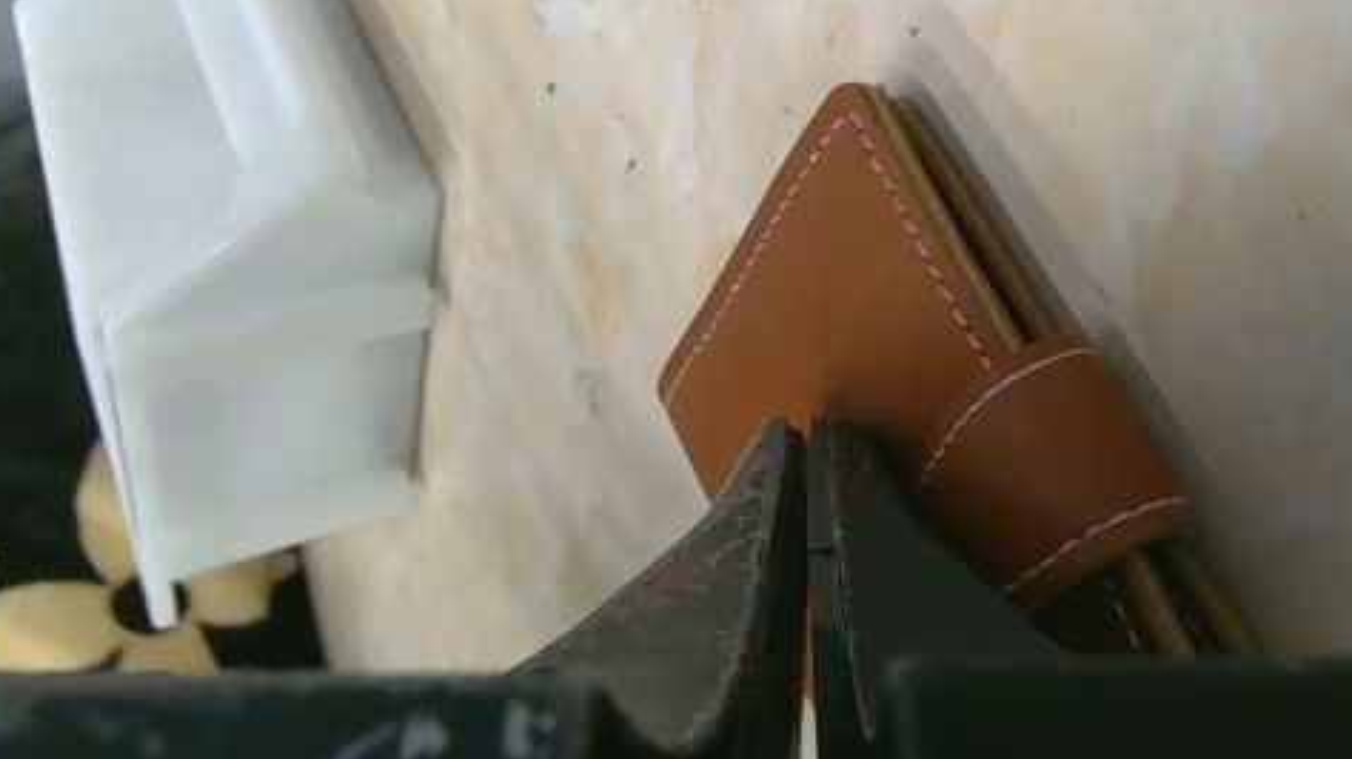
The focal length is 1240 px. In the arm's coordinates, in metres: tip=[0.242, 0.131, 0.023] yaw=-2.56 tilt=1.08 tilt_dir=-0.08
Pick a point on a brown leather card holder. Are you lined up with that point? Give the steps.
Brown leather card holder: at (874, 321)
Going straight down, the gripper lands at: (934, 411)
Error right in the image ≈ 0.008 m, after correcting for the viewing angle (in raw pixels, the point is left of the landing spot)
Error up in the image ≈ 0.018 m
Image right, in the arm's axes = (cos(yaw), sin(yaw)) = (cos(-2.56), sin(-2.56)) = (-0.836, -0.549)
Image up, in the arm's axes = (-sin(yaw), cos(yaw)) = (0.549, -0.836)
Move = error right × image right + error up × image up = 0.008 × (-0.836, -0.549) + 0.018 × (0.549, -0.836) = (0.003, -0.019) m
New position = tip + move = (0.242, 0.131) + (0.003, -0.019) = (0.245, 0.112) m
Distance to move = √(0.003² + (-0.019)²) = 0.019 m
Lined up (within 0.02 m)? 0.019 < 0.02, so yes
